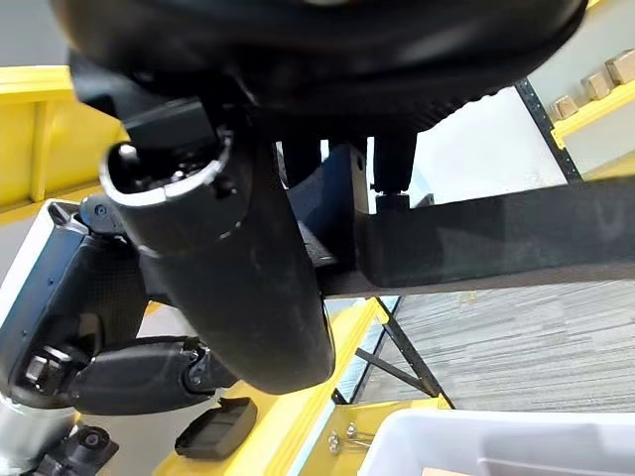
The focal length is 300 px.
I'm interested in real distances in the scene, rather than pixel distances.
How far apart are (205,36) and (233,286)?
4.4 cm

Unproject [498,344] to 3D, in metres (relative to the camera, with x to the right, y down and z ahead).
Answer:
(0.791, 0.424, 1.307)

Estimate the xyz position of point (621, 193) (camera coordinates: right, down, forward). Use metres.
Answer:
(0.075, -0.013, 0.073)

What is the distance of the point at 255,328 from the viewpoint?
2.87 inches

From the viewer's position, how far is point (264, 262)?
63mm

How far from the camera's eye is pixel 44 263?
16.6cm

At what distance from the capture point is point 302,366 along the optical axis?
3.44 inches

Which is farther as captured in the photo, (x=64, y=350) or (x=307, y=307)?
(x=64, y=350)

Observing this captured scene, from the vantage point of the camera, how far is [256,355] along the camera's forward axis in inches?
3.12

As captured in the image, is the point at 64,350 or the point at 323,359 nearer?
the point at 323,359

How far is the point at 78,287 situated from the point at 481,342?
1.556 metres

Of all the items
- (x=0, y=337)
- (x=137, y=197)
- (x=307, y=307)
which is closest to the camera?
(x=137, y=197)

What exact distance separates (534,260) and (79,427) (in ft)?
0.944

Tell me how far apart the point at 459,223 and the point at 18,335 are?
233 millimetres

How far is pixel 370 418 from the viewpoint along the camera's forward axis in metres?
1.078

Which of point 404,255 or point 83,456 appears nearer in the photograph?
point 404,255

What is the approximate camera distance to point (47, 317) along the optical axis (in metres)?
0.167

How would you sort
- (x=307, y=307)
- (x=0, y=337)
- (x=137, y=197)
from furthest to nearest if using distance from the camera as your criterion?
(x=0, y=337) → (x=307, y=307) → (x=137, y=197)

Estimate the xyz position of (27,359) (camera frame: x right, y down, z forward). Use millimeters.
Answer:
(-168, 65, 172)

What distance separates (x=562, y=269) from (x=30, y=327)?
24.5 cm

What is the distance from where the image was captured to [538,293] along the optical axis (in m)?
1.428

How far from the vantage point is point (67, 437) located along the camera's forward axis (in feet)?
0.671

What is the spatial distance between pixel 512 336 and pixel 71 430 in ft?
4.976
